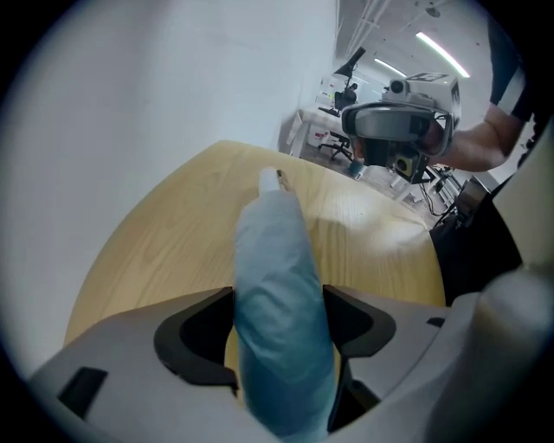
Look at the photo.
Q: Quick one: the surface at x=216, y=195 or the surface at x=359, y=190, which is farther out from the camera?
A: the surface at x=359, y=190
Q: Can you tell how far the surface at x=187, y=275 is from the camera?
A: 12.0 cm
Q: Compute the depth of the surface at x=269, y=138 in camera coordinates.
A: 58.9 cm
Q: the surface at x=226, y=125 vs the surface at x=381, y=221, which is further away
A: the surface at x=226, y=125
